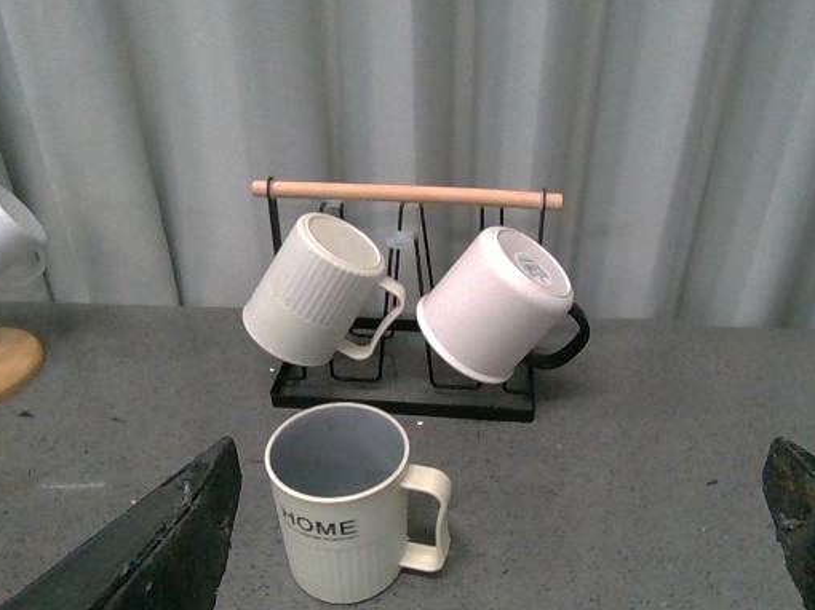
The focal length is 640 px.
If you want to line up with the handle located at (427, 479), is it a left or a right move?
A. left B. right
A
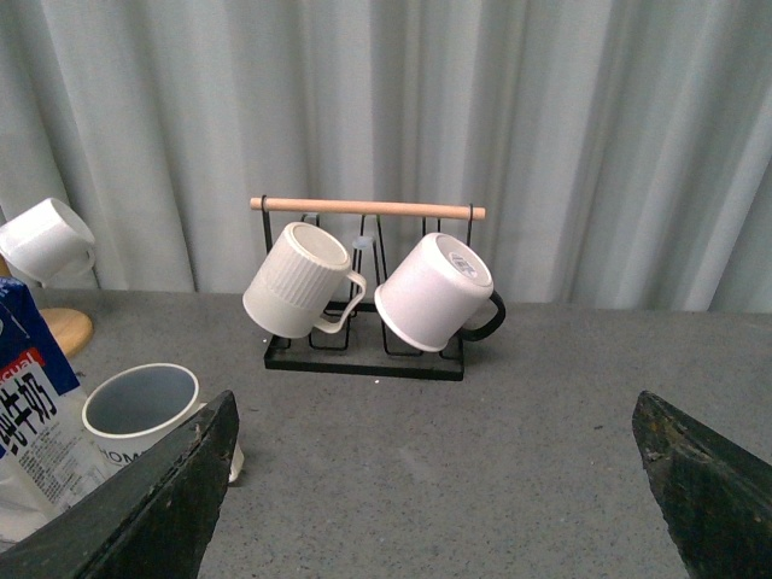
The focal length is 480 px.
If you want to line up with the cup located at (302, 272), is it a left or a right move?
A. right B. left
B
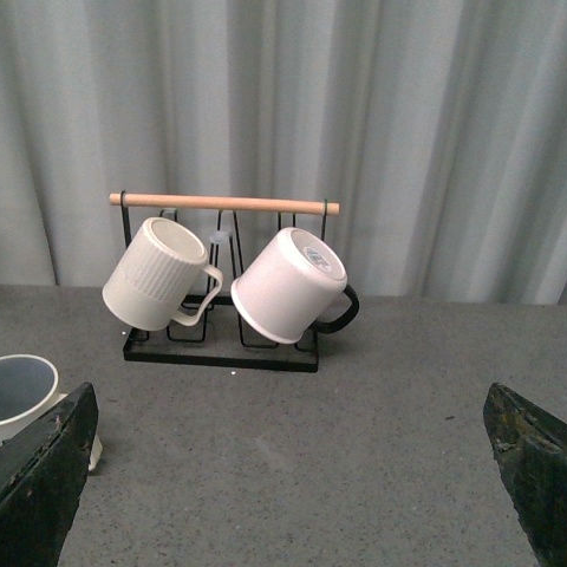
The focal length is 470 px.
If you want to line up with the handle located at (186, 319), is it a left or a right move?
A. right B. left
B
